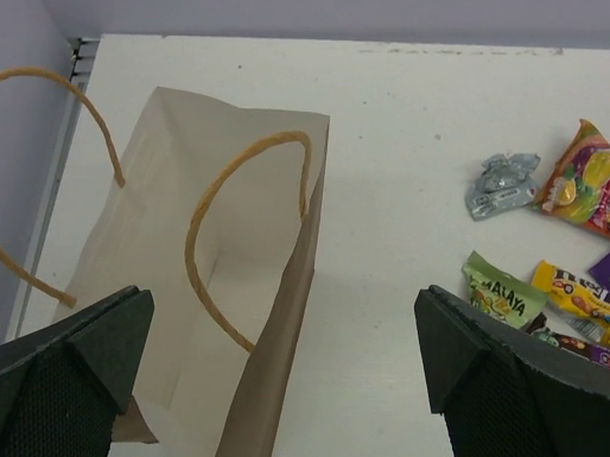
Need the farther of the spot at x=450, y=249 and the spot at x=468, y=97 from the camera.
Answer:
spot at x=468, y=97
What is the distance between the spot at x=1, y=374 and the spot at x=218, y=417, measured point to point, in centimeters? No need to be exact. Digits only.
Answer:
41
Judging from the image, how far is the spot at x=553, y=198 from the spot at x=450, y=249, in centimeters? No need to be exact. Digits only.
Answer:
13
What's farther from the viewpoint: the spot at x=218, y=417 or the spot at x=553, y=198?
Answer:
spot at x=553, y=198
If I'm looking through this camera, how far away is the spot at x=1, y=374, in centimeters? No need to be exact. Digits only.
Answer:
8
Work out which of the spot at x=593, y=279 and the spot at x=300, y=17 is closer to the camera.
Answer:
spot at x=593, y=279
